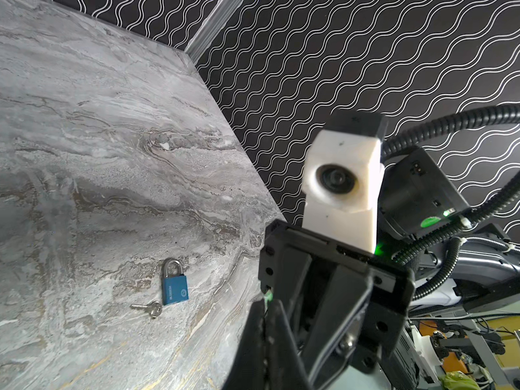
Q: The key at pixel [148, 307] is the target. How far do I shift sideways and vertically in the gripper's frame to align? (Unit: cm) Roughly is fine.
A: 16 cm left, 19 cm down
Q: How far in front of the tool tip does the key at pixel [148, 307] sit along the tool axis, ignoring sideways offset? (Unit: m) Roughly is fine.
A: 0.14 m
